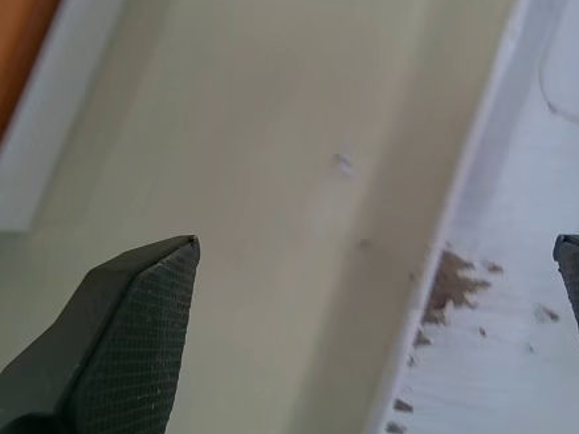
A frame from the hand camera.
[request] Depth of pixel [319, 145] from the viewer in millimeters?
[reply] Around 147 millimetres.
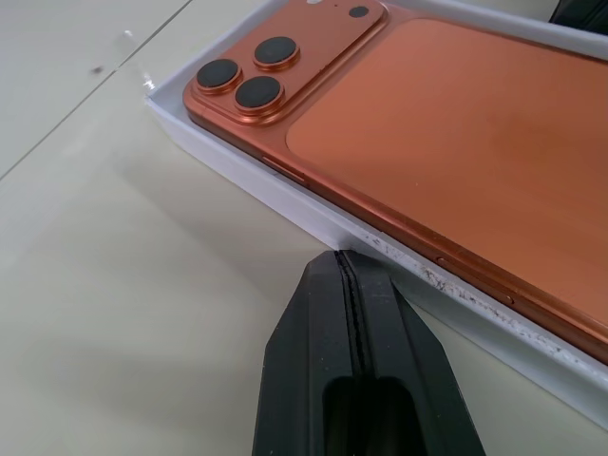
[request] Depth of the shallow white box at pixel [286, 195] from the viewer in millimeters?
[reply] Around 98 millimetres.
